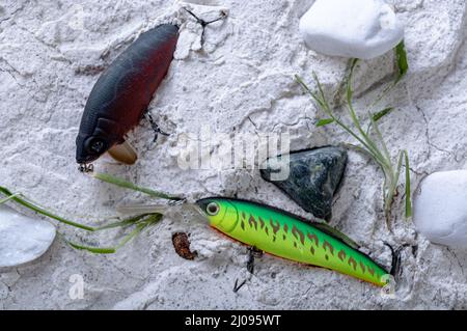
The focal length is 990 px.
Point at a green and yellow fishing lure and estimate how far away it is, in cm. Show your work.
Position in the image: (291, 238)
Edge pixels: (197, 202), (388, 273)
Size in the image = √((388 − 197)² + (273 − 202)²) = 204 px
Physical size ≈ 9.1 cm
Distance from the camera = focal length × physical size / size in the image = 990 × 9.1 / 204 = 44.2 cm
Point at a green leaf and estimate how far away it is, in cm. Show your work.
Position in the image: (133, 186)
Edge pixels: (91, 174), (181, 199)
Size in the image = √((181 − 91)² + (199 − 174)²) = 93 px
Physical size ≈ 4.1 cm
Distance from the camera = focal length × physical size / size in the image = 990 × 4.1 / 93 = 43.6 cm
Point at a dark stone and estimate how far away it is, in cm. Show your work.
Position in the image: (308, 177)
Edge pixels: (261, 170), (339, 182)
Size in the image = √((339 − 261)² + (182 − 170)²) = 79 px
Physical size ≈ 3.6 cm
Distance from the camera = focal length × physical size / size in the image = 990 × 3.6 / 79 = 45.1 cm
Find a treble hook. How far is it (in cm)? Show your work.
Position in the image: (205, 22)
Edge pixels: (197, 22), (226, 16)
Size in the image = √((226 − 197)² + (22 − 16)²) = 30 px
Physical size ≈ 1.4 cm
Distance from the camera = focal length × physical size / size in the image = 990 × 1.4 / 30 = 46.2 cm
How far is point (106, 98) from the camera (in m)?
0.43
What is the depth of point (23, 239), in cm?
44.3
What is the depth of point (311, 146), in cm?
45.1
